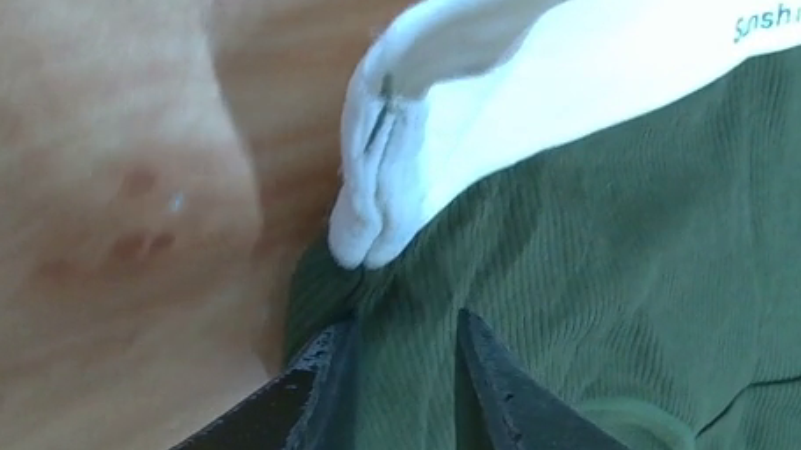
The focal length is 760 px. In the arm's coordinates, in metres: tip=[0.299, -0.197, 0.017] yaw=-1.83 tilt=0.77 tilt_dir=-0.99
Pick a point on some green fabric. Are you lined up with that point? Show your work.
Green fabric: at (692, 259)
Going straight down, the gripper lands at: (376, 306)
Offset right in the image ~ 0.101 m
Offset up in the image ~ -0.009 m (measured in the arm's xy plane; from this camera angle, the point appears above the landing spot)
Image right, in the arm's axes = (cos(yaw), sin(yaw)) = (cos(-1.83), sin(-1.83)) = (-0.256, -0.967)
Image up, in the arm's axes = (-sin(yaw), cos(yaw)) = (0.967, -0.256)
Move = offset right * image right + offset up * image up = 0.101 * (-0.256, -0.967) + (-0.009) * (0.967, -0.256) = (-0.035, -0.095) m
New position = tip + move = (0.299, -0.197) + (-0.035, -0.095) = (0.264, -0.292) m
Length of the move = sqrt((-0.035)**2 + (-0.095)**2) = 0.101 m
Lined up (within 0.02 m)? 0.101 >= 0.02, so no
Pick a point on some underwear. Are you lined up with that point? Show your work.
Underwear: at (620, 16)
Going straight down, the gripper lands at: (376, 306)
Offset right in the image ~ 0.057 m
Offset up in the image ~ 0.058 m
Image right, in the arm's axes = (cos(yaw), sin(yaw)) = (cos(-1.83), sin(-1.83)) = (-0.256, -0.967)
Image up, in the arm's axes = (-sin(yaw), cos(yaw)) = (0.967, -0.256)
Move = offset right * image right + offset up * image up = 0.057 * (-0.256, -0.967) + 0.058 * (0.967, -0.256) = (0.041, -0.070) m
New position = tip + move = (0.299, -0.197) + (0.041, -0.070) = (0.340, -0.267) m
Length of the move = sqrt(0.041**2 + (-0.070)**2) = 0.081 m
Lined up (within 0.02 m)? 0.081 >= 0.02, so no
